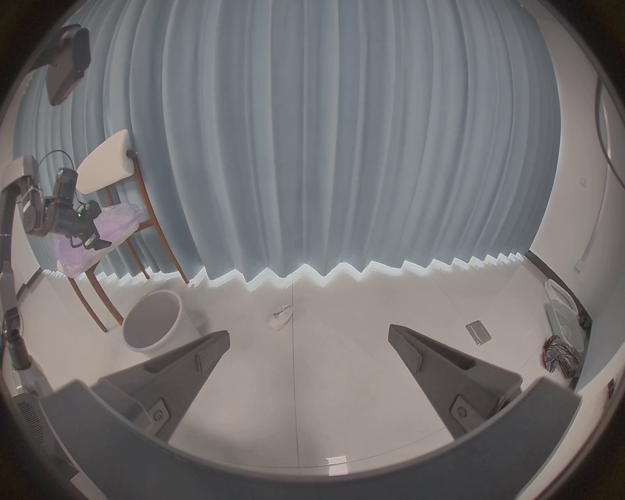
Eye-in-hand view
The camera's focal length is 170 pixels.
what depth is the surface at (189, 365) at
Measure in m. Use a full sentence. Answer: In camera coordinates, the surface at (189, 365) has a depth of 0.053 m.
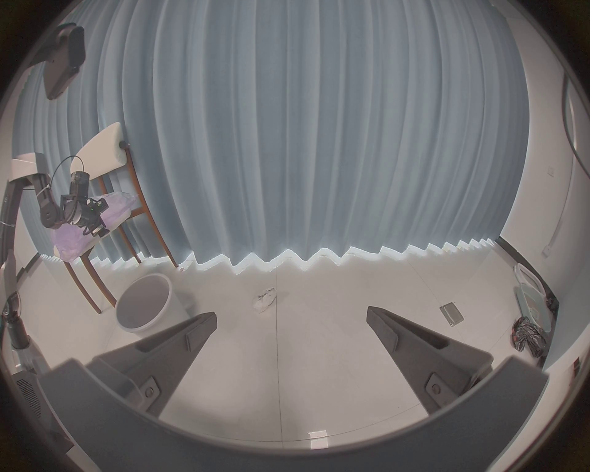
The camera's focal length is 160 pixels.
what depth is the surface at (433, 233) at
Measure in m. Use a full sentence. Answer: In camera coordinates, the surface at (433, 233) has a depth of 0.808 m.
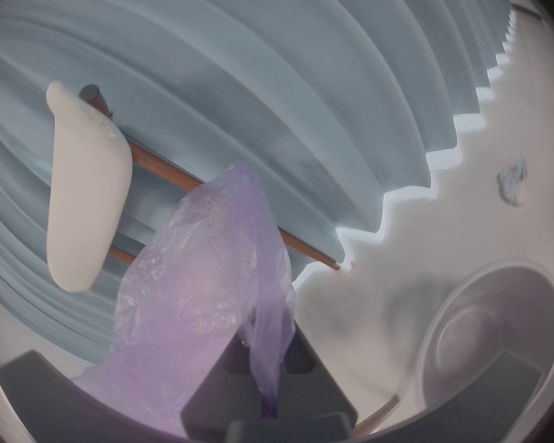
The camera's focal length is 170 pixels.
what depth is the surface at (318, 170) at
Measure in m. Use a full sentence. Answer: In camera coordinates, the surface at (318, 170) has a depth of 0.348 m.
